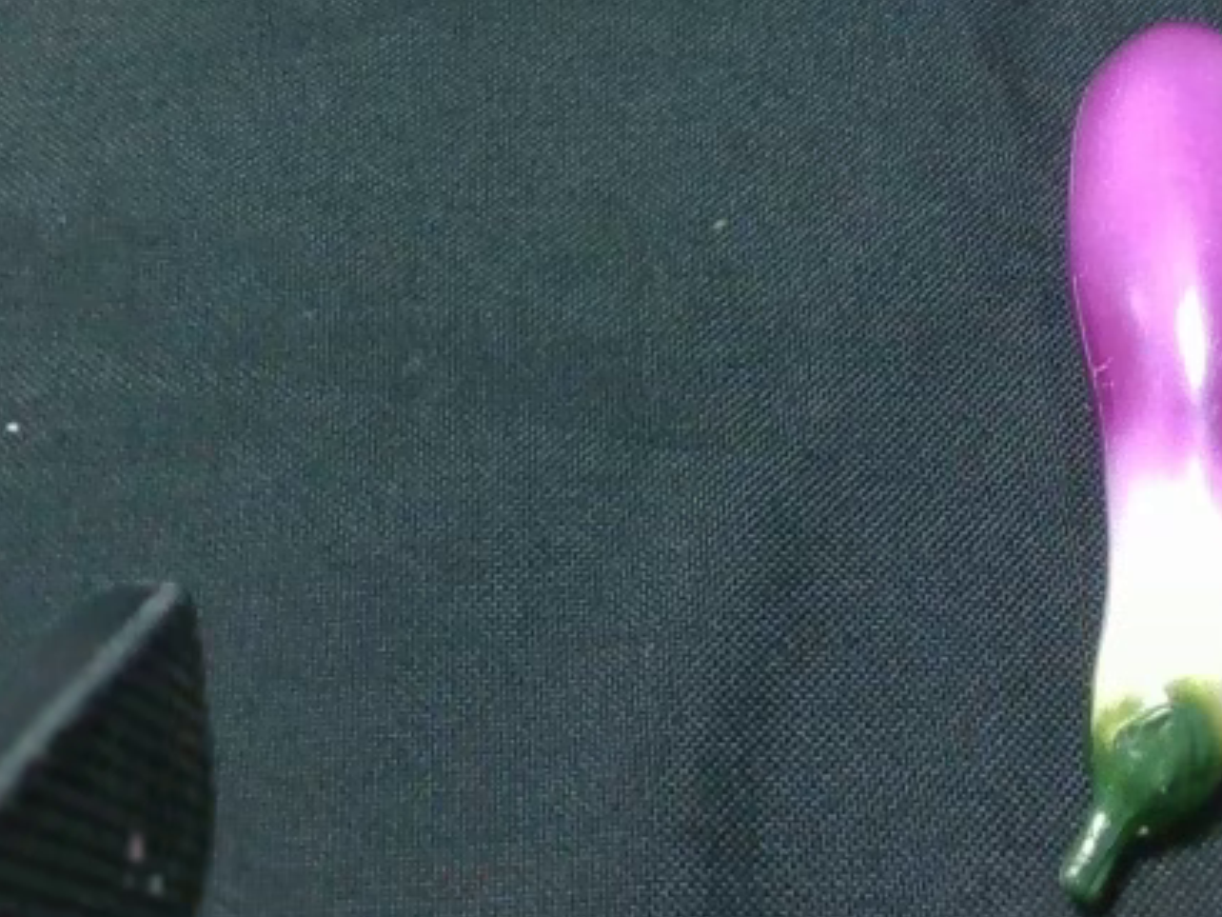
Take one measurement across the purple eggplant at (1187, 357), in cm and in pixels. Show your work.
Actual span ≈ 17.9 cm
Endpoints: (1183, 822), (1190, 28)
Span in the image = sqrt((1190 - 1183)^2 + (822 - 28)^2) = 794 px
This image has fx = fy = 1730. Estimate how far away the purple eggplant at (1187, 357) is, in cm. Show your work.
Distance from the camera = focal length * actual span / span in the image = 1730 * 17.9 / 794 = 39.0 cm
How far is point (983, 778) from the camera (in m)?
0.351
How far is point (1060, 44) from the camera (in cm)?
44.7
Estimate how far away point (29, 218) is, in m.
0.427
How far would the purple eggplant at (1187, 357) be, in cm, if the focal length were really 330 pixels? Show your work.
Distance from the camera = focal length * actual span / span in the image = 330 * 17.9 / 794 = 7.4 cm
